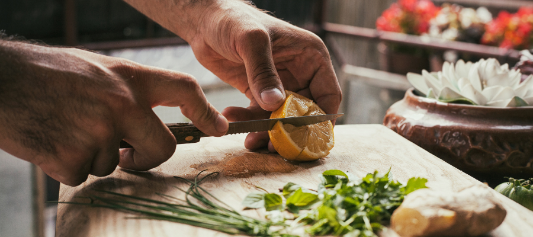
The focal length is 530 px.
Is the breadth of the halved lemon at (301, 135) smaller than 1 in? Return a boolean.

False

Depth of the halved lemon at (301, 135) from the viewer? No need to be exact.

About 19 in

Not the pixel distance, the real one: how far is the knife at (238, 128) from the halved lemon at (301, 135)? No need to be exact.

About 2 in

